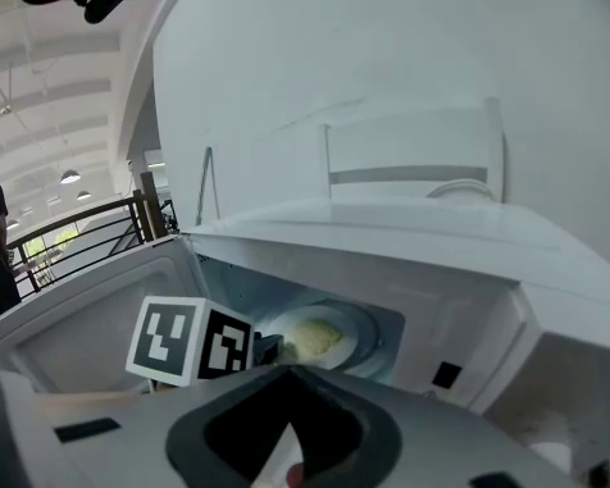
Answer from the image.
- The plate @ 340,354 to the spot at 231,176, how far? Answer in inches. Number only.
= 27.6
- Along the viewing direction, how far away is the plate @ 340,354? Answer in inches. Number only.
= 10.4
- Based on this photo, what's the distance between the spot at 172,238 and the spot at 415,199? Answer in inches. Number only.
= 15.5
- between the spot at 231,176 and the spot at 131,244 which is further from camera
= spot at 131,244
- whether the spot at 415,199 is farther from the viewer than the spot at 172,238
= yes
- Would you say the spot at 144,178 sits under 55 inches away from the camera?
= no
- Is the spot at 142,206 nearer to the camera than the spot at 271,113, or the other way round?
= spot at 271,113
